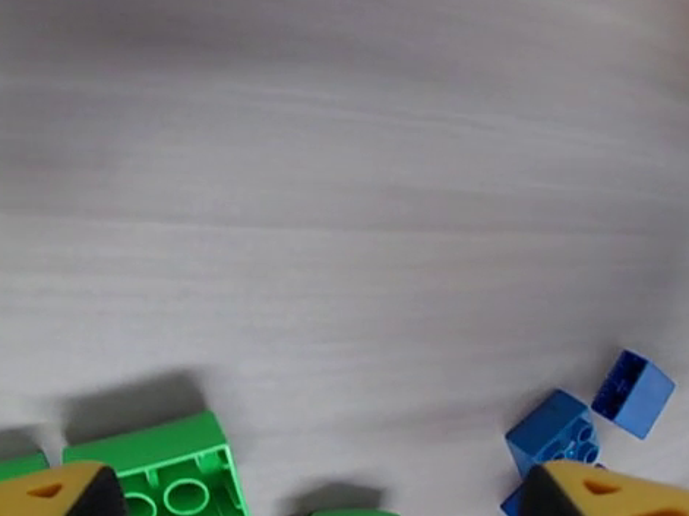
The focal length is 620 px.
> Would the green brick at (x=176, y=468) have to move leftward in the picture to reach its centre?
no
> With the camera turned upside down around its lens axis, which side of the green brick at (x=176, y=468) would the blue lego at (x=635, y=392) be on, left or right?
left
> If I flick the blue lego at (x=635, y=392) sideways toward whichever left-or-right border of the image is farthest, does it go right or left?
left
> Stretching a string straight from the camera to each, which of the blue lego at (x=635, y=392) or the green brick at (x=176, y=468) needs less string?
the green brick
